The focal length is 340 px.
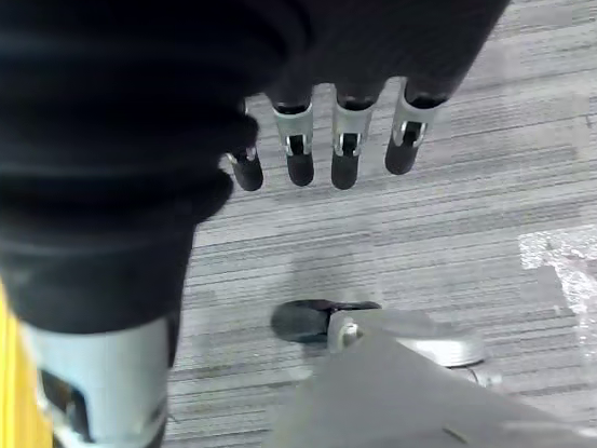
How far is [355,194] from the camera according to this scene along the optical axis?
597 mm

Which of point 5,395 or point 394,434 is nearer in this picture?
point 394,434

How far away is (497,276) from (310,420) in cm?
51.2

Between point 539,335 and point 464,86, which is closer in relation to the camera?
point 539,335

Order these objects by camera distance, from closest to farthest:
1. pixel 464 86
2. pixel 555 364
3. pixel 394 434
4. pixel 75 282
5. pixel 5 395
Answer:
pixel 75 282, pixel 394 434, pixel 5 395, pixel 555 364, pixel 464 86

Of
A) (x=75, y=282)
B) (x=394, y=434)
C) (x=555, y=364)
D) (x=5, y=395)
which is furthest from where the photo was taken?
(x=555, y=364)

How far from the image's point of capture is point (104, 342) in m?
0.071

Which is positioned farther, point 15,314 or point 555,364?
point 555,364

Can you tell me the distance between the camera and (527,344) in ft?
1.717

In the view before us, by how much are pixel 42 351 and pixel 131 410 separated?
24 mm

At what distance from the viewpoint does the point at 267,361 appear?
580 mm

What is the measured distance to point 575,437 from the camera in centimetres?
11.1

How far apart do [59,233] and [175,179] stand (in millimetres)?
17

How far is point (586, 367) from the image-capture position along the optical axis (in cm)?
50.7

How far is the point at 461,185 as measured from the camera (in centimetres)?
57.7

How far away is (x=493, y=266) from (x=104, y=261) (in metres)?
0.608

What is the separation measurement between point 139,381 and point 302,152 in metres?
0.117

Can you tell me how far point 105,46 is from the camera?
0.130ft

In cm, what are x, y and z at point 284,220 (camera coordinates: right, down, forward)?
(-2.5, -0.6, 60.7)

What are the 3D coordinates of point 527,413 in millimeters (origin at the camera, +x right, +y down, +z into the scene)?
(92, 77, 136)

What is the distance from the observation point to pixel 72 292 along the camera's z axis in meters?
0.061

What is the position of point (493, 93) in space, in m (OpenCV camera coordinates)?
(0.339, -0.227, 0.600)

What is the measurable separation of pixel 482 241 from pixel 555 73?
32.2 centimetres
